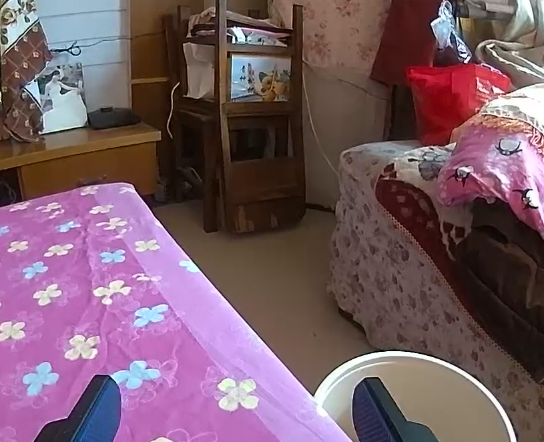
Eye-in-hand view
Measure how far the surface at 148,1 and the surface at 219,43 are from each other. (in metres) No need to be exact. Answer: 0.55m.
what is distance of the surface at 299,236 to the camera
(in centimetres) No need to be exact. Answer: 167cm.
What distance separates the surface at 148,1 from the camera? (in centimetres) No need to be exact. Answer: 159cm.
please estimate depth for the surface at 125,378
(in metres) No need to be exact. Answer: 0.34m.
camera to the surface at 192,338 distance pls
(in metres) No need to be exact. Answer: 0.40m.
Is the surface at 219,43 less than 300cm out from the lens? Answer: Yep.
